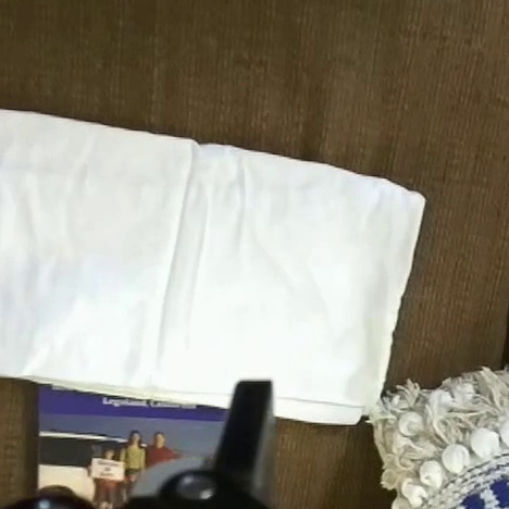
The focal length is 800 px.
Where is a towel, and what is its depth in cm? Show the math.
Position in the image: (75, 253)
Endpoints: (21, 378), (60, 119)
Apparent size = sqrt((60 - 21)^2 + (378 - 119)^2) = 262 px
Actual size: about 17.9 cm
Distance = focal length * actual size / apparent size = 800 * 17.9 / 262 = 54.7 cm
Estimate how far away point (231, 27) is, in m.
0.53
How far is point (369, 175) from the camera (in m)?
0.56
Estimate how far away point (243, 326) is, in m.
0.56
